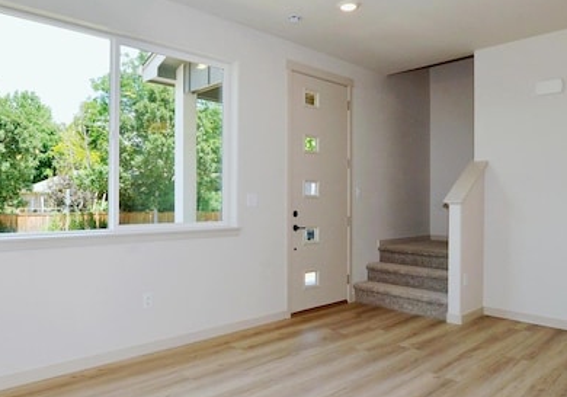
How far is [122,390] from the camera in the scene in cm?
288

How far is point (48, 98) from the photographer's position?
10.4ft

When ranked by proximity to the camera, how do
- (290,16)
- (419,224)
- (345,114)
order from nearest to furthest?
(290,16), (345,114), (419,224)

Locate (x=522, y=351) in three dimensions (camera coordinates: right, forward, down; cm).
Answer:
(193, 377, 124)

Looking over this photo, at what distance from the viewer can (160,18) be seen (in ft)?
12.2

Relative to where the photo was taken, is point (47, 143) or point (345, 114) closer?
point (47, 143)

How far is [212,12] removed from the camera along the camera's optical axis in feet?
13.1

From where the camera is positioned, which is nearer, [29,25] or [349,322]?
[29,25]

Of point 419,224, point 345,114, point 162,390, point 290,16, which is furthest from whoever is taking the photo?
point 419,224

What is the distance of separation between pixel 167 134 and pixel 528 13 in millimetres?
3207

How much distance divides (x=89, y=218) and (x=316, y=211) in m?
2.46

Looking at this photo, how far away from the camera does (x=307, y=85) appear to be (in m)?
4.98

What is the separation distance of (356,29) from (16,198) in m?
3.21

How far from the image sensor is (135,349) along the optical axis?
3491mm

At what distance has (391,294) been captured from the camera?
5.13m

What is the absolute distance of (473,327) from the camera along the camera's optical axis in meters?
4.44

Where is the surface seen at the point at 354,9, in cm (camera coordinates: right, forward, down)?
(58, 391, -155)

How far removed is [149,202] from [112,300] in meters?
0.82

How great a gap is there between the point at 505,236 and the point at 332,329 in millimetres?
2070

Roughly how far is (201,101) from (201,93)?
6 cm

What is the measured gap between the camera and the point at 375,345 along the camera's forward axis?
389 cm

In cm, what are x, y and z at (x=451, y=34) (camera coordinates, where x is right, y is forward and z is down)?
(159, 453, -155)

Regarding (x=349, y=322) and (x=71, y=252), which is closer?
(x=71, y=252)
